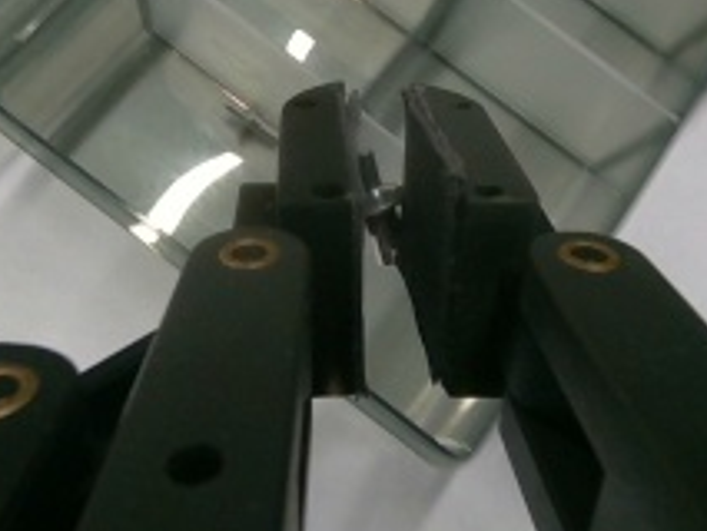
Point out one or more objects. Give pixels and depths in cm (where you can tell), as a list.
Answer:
- box [496, 1]: 17.8 cm
- small metal screw [380, 207]

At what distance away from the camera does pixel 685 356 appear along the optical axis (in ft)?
0.219

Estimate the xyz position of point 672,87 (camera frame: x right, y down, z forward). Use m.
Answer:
(0.099, -0.056, 0.224)

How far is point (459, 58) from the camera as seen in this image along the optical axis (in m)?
0.207

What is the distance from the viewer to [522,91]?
0.665ft

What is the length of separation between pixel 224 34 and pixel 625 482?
144 mm

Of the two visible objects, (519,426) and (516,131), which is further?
(516,131)

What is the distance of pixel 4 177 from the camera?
0.608 feet

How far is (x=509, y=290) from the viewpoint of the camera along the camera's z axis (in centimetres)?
8.9

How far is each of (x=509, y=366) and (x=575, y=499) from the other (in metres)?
0.020

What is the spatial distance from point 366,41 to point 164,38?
0.059 meters

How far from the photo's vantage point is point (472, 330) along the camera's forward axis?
0.092 meters

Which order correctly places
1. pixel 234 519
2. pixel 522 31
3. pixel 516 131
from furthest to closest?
pixel 516 131, pixel 522 31, pixel 234 519

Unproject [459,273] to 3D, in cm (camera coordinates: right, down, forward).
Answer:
(1.3, 0.1, 8.9)

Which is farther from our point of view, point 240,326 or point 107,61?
point 107,61

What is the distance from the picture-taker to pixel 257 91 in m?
0.187

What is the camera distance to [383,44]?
0.692 ft

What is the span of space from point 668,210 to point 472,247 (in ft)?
0.502
